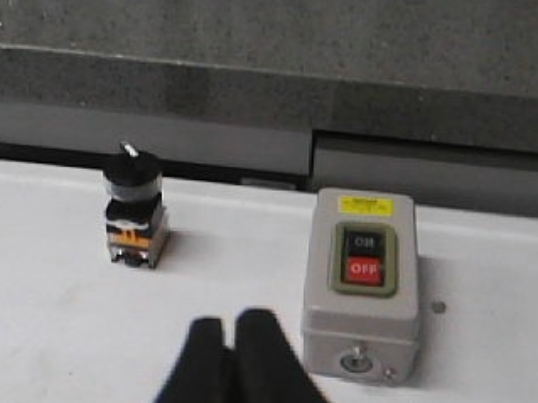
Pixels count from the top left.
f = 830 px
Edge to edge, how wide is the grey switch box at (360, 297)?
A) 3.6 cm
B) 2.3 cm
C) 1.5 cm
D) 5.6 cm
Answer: D
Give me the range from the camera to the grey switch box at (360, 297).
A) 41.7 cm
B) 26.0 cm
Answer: A
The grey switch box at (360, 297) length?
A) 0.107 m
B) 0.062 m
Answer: A
